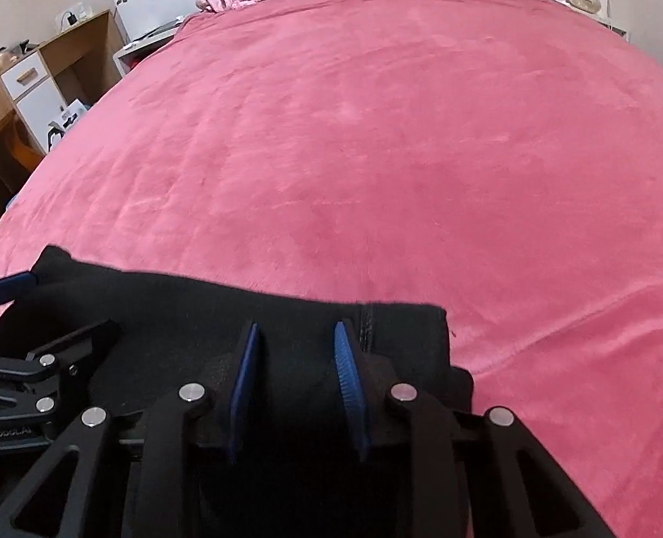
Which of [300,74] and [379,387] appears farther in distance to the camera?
[300,74]

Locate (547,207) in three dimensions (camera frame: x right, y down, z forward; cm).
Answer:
(14.1, -3.6, 17.5)

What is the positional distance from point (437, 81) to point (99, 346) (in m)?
0.348

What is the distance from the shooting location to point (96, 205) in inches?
9.46

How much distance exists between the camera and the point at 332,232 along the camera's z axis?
7.25 inches

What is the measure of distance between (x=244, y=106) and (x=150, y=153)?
10.4 cm

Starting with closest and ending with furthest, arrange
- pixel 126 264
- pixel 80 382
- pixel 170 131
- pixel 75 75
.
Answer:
1. pixel 80 382
2. pixel 126 264
3. pixel 170 131
4. pixel 75 75

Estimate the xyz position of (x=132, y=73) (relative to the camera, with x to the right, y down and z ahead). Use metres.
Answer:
(-0.431, -0.432, 0.526)

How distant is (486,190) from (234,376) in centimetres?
18.1

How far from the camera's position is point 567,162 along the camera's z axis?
0.637 feet

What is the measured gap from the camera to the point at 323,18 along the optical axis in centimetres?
48.4

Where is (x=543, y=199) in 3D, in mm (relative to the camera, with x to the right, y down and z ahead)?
(142, -43, 179)

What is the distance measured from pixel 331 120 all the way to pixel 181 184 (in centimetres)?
13.2

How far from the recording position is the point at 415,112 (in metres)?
0.243

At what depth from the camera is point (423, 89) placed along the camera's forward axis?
0.867 feet

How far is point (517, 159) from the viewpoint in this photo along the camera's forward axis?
0.201m

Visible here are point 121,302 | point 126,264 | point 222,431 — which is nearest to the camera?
point 222,431

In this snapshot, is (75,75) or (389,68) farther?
(75,75)

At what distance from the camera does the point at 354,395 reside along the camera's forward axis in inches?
3.37

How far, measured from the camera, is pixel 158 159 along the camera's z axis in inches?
10.17

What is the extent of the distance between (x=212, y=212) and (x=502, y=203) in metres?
0.189

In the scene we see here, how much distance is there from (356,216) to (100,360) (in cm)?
16.0
